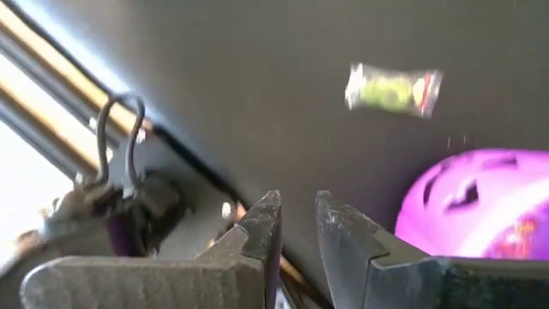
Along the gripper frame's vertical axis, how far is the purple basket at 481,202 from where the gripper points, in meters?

down: 0.022

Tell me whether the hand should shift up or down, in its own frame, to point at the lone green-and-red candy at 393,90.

up

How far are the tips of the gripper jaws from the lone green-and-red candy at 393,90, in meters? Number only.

0.193

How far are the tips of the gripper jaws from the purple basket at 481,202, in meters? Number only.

0.115

